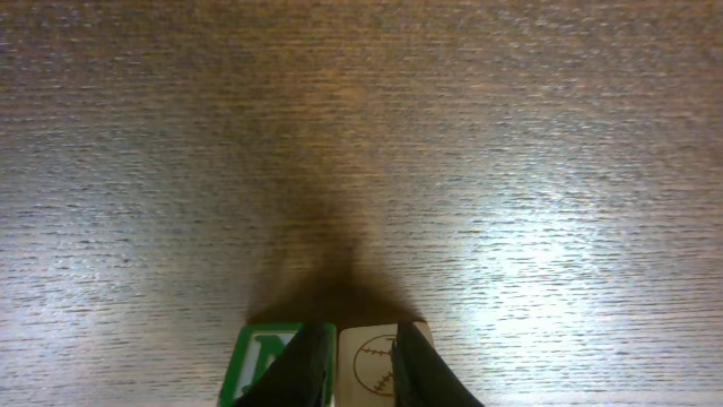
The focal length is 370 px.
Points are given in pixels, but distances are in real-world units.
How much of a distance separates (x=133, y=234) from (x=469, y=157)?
93 mm

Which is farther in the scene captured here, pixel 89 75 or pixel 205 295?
pixel 205 295

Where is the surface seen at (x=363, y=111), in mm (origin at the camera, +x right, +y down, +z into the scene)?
(1, -22, 88)

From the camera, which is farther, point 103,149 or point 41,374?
point 41,374

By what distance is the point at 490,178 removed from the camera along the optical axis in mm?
97

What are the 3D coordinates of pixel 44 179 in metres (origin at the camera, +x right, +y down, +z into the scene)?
(-0.080, -0.006, 0.093)

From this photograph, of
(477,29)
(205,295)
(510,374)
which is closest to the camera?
(477,29)

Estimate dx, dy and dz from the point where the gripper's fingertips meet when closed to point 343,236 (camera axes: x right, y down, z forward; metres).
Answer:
(-0.004, -0.025, 0.008)

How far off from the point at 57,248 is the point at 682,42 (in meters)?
0.168

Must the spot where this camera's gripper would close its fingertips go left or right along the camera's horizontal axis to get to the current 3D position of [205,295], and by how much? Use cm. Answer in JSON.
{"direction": "left", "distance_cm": 4.6}

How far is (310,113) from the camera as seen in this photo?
0.088 metres

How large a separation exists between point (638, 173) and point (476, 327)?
0.213ft

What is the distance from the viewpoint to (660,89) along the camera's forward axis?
0.289 feet

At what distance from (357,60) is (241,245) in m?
0.059

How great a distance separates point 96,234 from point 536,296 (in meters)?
0.131

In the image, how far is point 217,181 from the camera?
0.095m

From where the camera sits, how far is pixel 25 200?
0.312ft

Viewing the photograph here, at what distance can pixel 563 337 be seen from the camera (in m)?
0.124

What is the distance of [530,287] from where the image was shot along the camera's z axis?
0.114m

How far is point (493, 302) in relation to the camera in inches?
4.55

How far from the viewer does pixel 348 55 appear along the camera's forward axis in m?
0.082

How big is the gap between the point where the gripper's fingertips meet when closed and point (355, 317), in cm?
2.2

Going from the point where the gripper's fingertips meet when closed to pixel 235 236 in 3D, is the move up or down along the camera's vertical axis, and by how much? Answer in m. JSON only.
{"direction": "up", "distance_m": 0.025}

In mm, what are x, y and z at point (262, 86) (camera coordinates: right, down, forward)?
(-22, -27, 85)

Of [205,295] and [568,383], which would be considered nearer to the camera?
[205,295]

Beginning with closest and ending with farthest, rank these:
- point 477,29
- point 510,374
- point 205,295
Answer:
point 477,29 → point 205,295 → point 510,374

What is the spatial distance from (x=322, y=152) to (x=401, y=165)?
0.020 metres
